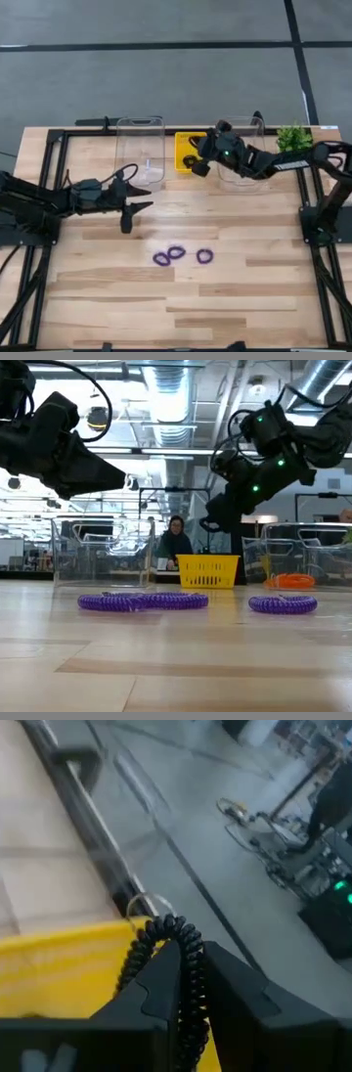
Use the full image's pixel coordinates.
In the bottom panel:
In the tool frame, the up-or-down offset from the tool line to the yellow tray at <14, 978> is 5 cm down.
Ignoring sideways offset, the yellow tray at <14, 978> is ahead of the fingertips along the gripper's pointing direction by 6 cm.
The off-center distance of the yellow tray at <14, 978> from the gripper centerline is 10 cm to the left.
